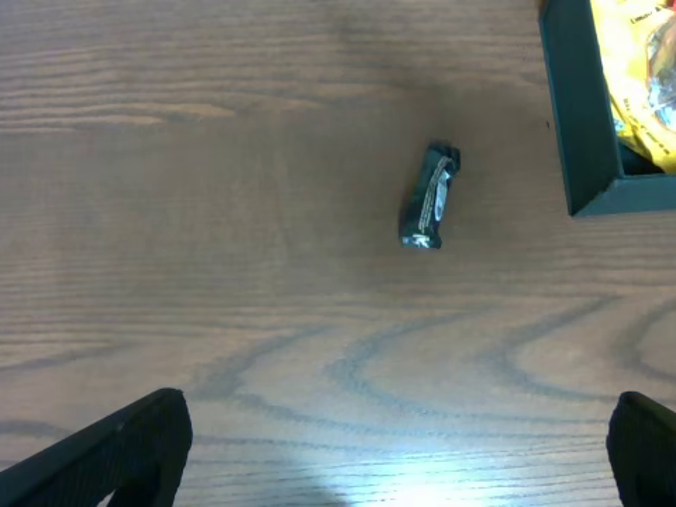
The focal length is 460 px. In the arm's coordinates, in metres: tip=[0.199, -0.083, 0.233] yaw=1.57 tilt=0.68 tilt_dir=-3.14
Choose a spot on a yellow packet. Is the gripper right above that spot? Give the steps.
Yellow packet: pixel (642, 33)
Where the gripper would land: (394, 376)
Error right in the picture ≈ 0.170 m
Error up in the picture ≈ 0.232 m
Picture right, in the arm's axes = (cos(yaw), sin(yaw)) = (cos(1.57), sin(1.57)) = (0.001, 1.000)
Picture up, in the arm's axes = (-sin(yaw), cos(yaw)) = (-1.000, 0.001)
Move = error right × picture right + error up × picture up = 0.170 × (0.001, 1.000) + 0.232 × (-1.000, 0.001) = (-0.232, 0.170) m
New position = tip + move = (0.199, -0.083) + (-0.232, 0.170) = (-0.033, 0.087) m
Length of the move = √((-0.232)² + 0.170²) = 0.288 m
Lined up (within 0.02 m)? 0.288 ≥ 0.02, so no
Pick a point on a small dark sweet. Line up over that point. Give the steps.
Small dark sweet: pixel (421, 217)
Where the gripper would land: (394, 376)
Error right in the picture ≈ 0.019 m
Error up in the picture ≈ 0.113 m
Picture right, in the arm's axes = (cos(yaw), sin(yaw)) = (cos(1.57), sin(1.57)) = (0.001, 1.000)
Picture up, in the arm's axes = (-sin(yaw), cos(yaw)) = (-1.000, 0.001)
Move = error right × picture right + error up × picture up = 0.019 × (0.001, 1.000) + 0.113 × (-1.000, 0.001) = (-0.113, 0.019) m
New position = tip + move = (0.199, -0.083) + (-0.113, 0.019) = (0.086, -0.064) m
Length of the move = √((-0.113)² + 0.019²) = 0.115 m
Lined up before the move (within 0.02 m)? 0.115 ≥ 0.02, so no
